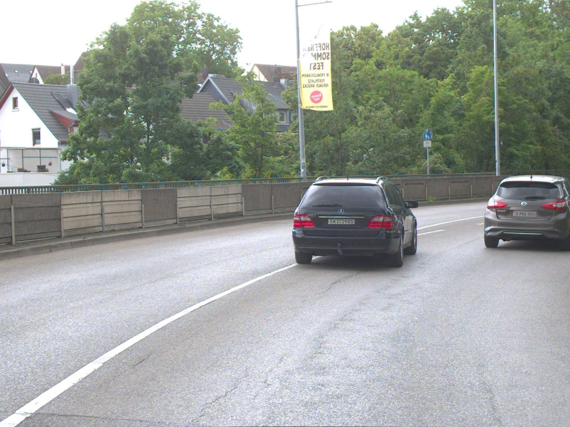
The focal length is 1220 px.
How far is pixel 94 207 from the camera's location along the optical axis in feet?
82.5

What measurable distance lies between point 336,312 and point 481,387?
193 inches

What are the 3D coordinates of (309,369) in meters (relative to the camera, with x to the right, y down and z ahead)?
(0.21, 1.31, 10.30)

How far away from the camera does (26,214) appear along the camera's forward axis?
22063 mm

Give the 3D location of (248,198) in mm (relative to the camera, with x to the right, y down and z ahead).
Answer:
(-1025, -417, 33808)

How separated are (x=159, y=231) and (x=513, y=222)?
7.87 meters

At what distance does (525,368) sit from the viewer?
10.4 m

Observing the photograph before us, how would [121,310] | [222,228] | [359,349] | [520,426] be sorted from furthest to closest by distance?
1. [222,228]
2. [121,310]
3. [359,349]
4. [520,426]

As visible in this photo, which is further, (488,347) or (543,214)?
(543,214)

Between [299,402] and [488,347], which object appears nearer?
[299,402]

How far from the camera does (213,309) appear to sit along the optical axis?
1418 cm

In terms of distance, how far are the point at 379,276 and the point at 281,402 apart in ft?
33.4

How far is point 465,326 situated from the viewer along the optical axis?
512 inches

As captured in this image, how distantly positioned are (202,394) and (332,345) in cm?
296

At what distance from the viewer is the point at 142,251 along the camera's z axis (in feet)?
75.9

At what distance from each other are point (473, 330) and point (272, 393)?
14.0 feet

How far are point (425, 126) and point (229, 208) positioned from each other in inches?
1556

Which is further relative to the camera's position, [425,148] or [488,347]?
[425,148]

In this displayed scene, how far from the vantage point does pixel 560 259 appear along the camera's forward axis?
23.0m

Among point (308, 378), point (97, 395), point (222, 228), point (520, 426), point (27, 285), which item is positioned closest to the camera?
point (520, 426)

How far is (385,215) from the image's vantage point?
1918 centimetres

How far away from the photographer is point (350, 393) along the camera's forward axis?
9.14 meters

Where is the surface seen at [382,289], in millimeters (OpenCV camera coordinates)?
(1362, 1052, 17096)
